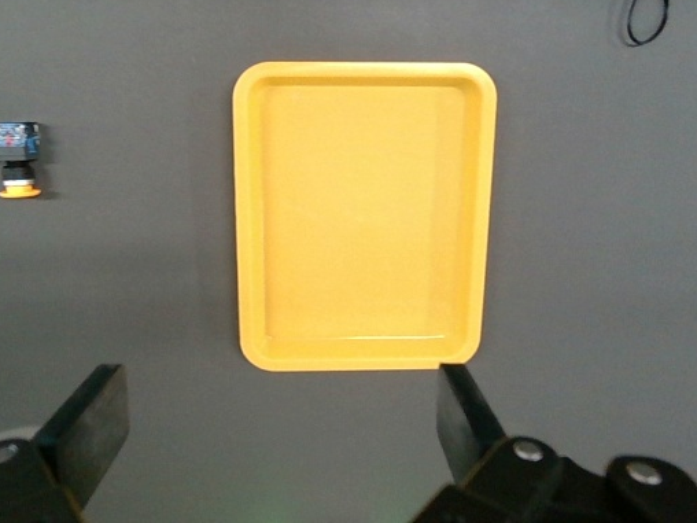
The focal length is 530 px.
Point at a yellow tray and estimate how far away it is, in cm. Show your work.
Position in the image: (362, 158)
Opposite edges: (364, 63), (364, 368)
Span in the image = 368 - 63 = 305 px
Real span ≈ 33.6 cm
Distance from the camera = focal length * real span / span in the image = 530 * 33.6 / 305 = 58.4 cm
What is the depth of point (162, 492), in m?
0.656
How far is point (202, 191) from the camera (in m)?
0.581
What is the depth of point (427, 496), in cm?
66.4
